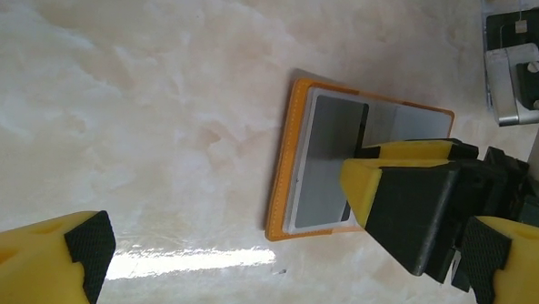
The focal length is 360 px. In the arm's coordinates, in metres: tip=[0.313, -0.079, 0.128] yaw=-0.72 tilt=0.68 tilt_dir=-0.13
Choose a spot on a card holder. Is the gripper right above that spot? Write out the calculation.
Card holder: pixel (318, 153)
Where the gripper would land: (165, 147)
Error right in the image ≈ 0.095 m
Error up in the image ≈ -0.013 m
Image right, in the arm's axes = (cos(yaw), sin(yaw)) = (cos(-0.72), sin(-0.72)) = (0.752, -0.659)
Image up, in the arm's axes = (-sin(yaw), cos(yaw)) = (0.659, 0.752)
Move = error right × image right + error up × image up = 0.095 × (0.752, -0.659) + (-0.013) × (0.659, 0.752) = (0.063, -0.072) m
New position = tip + move = (0.313, -0.079) + (0.063, -0.072) = (0.376, -0.151) m
Length of the move = √(0.063² + (-0.072)²) = 0.096 m
Lined up (within 0.02 m)? 0.096 ≥ 0.02, so no
